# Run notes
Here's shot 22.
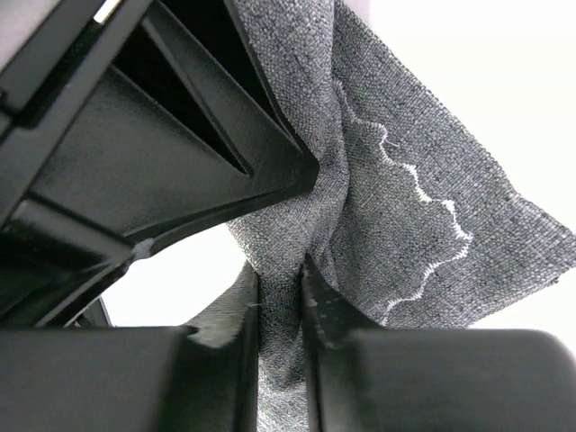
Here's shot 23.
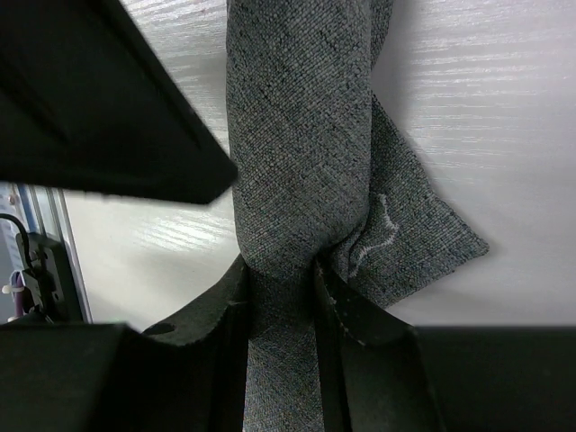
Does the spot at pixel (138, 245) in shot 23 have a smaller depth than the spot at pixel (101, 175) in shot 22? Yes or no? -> no
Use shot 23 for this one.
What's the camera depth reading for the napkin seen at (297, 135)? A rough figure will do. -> 0.12m
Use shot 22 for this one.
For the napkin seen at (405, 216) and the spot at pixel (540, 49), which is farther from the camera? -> the napkin seen at (405, 216)
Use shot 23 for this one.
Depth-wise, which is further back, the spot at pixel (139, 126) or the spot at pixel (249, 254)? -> the spot at pixel (249, 254)
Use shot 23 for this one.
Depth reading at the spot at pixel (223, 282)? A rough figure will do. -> 0.11m
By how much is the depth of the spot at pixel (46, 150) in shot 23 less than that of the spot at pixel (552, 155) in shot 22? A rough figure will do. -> 0.03m
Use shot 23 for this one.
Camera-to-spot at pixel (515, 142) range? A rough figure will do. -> 0.10m
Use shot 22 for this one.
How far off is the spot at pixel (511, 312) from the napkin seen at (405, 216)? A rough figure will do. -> 0.05m
